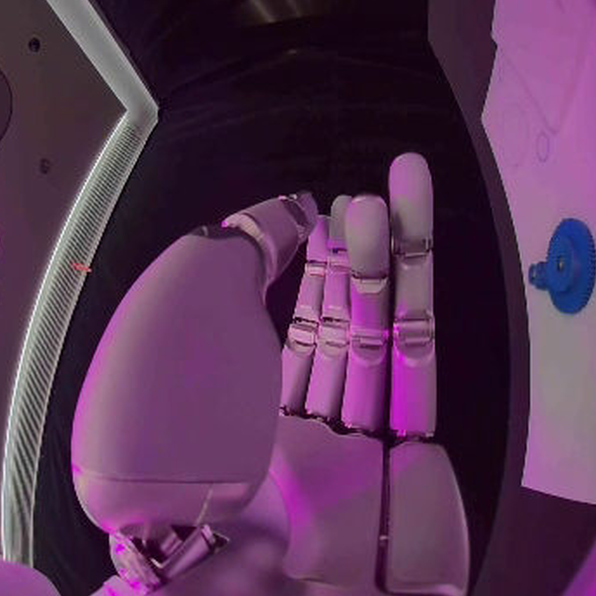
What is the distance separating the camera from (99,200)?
1005mm

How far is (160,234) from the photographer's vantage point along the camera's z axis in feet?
3.060

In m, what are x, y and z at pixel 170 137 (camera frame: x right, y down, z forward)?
(-0.743, -0.774, 1.127)

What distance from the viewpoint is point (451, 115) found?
28.17 inches

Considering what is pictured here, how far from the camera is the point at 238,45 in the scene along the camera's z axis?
3.459 ft

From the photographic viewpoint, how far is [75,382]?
81.7cm

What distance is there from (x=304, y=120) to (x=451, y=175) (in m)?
0.602

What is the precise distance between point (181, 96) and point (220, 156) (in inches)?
31.09

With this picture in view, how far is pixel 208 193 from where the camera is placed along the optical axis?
36.03 inches

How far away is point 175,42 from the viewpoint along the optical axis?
103.3cm

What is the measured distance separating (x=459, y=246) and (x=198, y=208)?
0.980m

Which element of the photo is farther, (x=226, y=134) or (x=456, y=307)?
(x=226, y=134)

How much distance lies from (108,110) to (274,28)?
1.146 metres

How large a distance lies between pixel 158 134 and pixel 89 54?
2.374 feet

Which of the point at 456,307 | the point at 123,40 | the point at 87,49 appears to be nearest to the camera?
the point at 456,307

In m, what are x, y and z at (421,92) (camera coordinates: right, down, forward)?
(0.550, -0.663, 0.770)

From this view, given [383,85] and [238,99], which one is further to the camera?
[238,99]

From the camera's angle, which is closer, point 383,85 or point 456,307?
point 456,307

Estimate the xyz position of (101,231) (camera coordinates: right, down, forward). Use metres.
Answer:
(-1.141, -0.304, 1.028)

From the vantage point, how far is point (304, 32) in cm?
97.5

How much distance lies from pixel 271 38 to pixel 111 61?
44.76 inches

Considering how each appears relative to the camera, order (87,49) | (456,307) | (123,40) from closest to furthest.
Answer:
(456,307) → (87,49) → (123,40)

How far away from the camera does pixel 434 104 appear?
74.4cm
